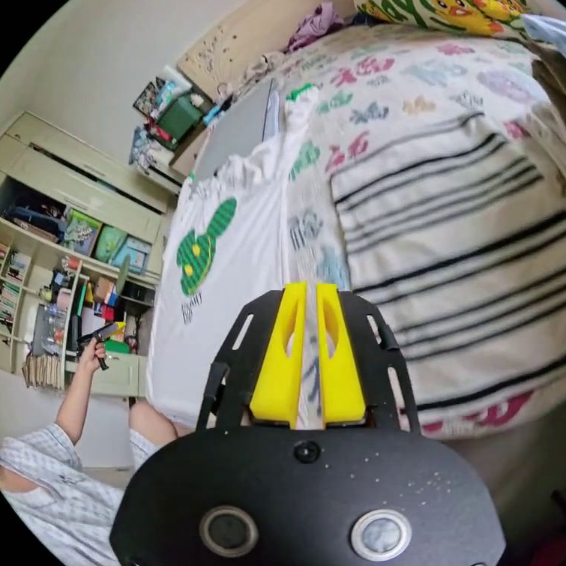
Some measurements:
Find the difference in distance from the camera, the spot at pixel (x=163, y=127) versus the spot at pixel (x=368, y=135). 4.0 ft, approximately.
From this vantage point, how far off is the spot at pixel (x=300, y=193)? Around 1.3 ft.
Range to the spot at pixel (x=172, y=199)? Approximately 8.7 ft.
Distance from the spot at pixel (x=156, y=268) to the spot at pixel (x=139, y=201)? Estimated: 2.9 ft.
Judging by depth only, is the spot at pixel (x=139, y=201) nearer to the viewer than the spot at pixel (x=387, y=174)? No.
Quick one: depth of the spot at pixel (x=156, y=268)? 7.8 ft.
The spot at pixel (x=368, y=135) and the spot at pixel (x=300, y=193): distance? I get 0.6 ft.
